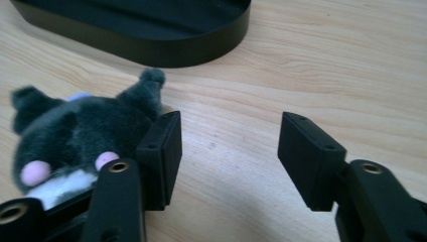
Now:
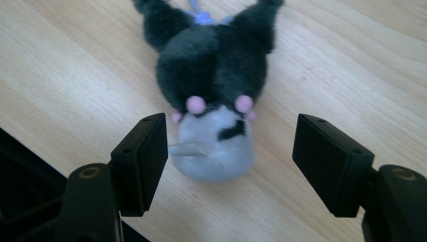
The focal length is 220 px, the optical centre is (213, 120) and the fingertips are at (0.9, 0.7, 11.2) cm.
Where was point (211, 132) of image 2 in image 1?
[45, 199]
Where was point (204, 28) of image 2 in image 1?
[70, 100]
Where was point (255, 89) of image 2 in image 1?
[127, 148]
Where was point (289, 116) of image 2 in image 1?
[205, 190]
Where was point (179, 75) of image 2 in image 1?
[24, 144]
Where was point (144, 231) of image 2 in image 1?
out of view
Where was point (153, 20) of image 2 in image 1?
[25, 110]
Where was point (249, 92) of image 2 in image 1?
[115, 149]
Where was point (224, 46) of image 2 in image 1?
[85, 108]
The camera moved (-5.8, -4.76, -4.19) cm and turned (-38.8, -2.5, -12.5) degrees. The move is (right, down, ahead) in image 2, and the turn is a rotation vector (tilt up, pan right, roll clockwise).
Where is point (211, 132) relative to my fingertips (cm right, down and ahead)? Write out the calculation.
Same point in image 1: (45, 199)
Lens distortion: small
Corrected for the turn = (45, 199) rotated by (38.8, 2.5, 12.5) degrees = (56, 6)
Parallax in x = 56 - 211 = -155 px
Pixels from centre = 56 - 213 = -157 px
Depth = (focal length · move right - pixels from centre · move ahead) / parallax = (220 · (-5.8) - (-157) · (-4.19)) / (-155) = (-1276 - 657.83) / (-155) = -1933.83 / (-155) = 12.5 cm
Right of the camera = (x - centre x) · depth / focal length = (211 - 213) · 12.5 / 220 = -0.1 cm
Down from the camera = (y - centre y) · depth / focal length = (132 - 120) · 12.5 / 220 = 0.7 cm
From the fingertips = (right, down, depth) - fingertips = (-0.1, 0.7, 12.5) - (0.9, 0.7, 11.2) = (-1.0, 0.0, 1.3) cm
Would the fingertips close on that exact spot? maybe
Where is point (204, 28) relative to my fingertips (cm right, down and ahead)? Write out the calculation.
Same point in image 1: (70, 100)
Lens distortion: small
Corrected for the turn = (70, 100) rotated by (38.8, 2.5, 12.5) degrees = (54, -138)
Parallax in y = -138 - 28 = -166 px
Pixels from centre = -138 - 120 = -258 px
Depth = (focal length · move down - pixels from centre · move ahead) / parallax = (220 · (-4.76) - (-258) · (-4.19)) / (-166) = (-1047.2 - 1081.02) / (-166) = -2128.22 / (-166) = 12.8 cm
Right of the camera = (x - centre x) · depth / focal length = (204 - 213) · 12.8 / 220 = -0.5 cm
Down from the camera = (y - centre y) · depth / focal length = (28 - 120) · 12.8 / 220 = -5.4 cm
From the fingertips = (right, down, depth) - fingertips = (-0.5, -5.4, 12.8) - (0.9, 0.7, 11.2) = (-1.4, -6.1, 1.6) cm
Would the fingertips close on that exact spot? no
